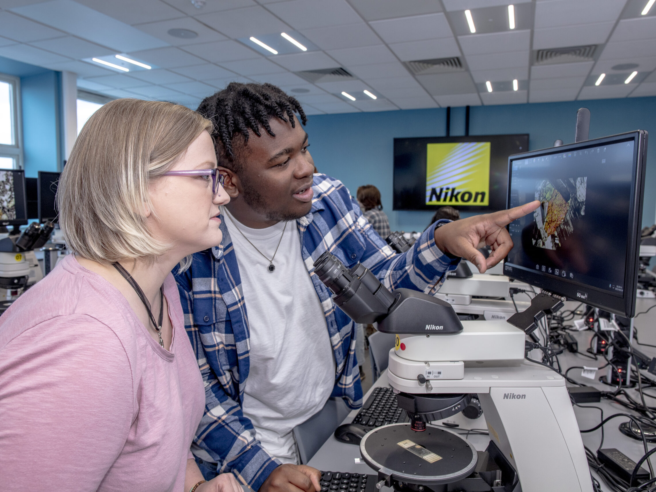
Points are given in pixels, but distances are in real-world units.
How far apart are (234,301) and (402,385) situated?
436mm

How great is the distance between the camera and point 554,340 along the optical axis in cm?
203

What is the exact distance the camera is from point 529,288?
5.76ft

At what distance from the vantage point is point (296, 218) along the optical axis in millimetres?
1049

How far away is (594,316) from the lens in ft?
6.98

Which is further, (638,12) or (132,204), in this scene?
(638,12)

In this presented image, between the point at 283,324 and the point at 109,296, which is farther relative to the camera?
the point at 283,324

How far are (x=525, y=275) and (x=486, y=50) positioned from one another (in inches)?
153

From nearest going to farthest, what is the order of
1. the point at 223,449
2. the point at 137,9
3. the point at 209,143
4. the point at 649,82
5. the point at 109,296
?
the point at 109,296 → the point at 209,143 → the point at 223,449 → the point at 137,9 → the point at 649,82

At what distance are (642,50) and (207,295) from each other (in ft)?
15.9

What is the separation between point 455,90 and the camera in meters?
5.77

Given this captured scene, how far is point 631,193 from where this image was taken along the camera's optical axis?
654 mm

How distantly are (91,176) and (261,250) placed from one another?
1.71 ft

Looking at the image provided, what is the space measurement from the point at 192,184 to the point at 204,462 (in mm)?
729

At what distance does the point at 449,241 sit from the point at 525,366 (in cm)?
28

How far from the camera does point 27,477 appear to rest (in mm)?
481

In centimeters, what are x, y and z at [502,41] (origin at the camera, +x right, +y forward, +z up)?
(153, 396, 179)

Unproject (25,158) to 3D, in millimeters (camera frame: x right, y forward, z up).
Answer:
(-3723, 5412, 1074)

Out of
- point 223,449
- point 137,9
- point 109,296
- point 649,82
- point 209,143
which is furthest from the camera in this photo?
point 649,82

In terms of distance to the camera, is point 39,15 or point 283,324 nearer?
point 283,324

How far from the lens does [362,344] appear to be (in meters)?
2.03

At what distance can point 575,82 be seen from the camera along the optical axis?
532cm

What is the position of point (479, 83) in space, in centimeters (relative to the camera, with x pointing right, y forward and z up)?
(183, 544, 196)
